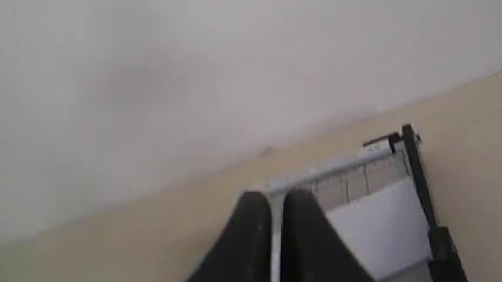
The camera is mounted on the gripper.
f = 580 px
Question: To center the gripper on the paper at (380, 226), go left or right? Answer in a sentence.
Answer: Relative to the gripper, the paper at (380, 226) is on the right.

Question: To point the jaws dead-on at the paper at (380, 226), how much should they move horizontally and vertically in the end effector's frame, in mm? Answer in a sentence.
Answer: It's 89 millimeters right and 213 millimeters down in the gripper's frame.

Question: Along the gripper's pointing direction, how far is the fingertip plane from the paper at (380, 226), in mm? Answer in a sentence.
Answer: Ignoring sideways offset, the paper at (380, 226) is ahead of the fingertips along the tool axis by 307 millimeters.

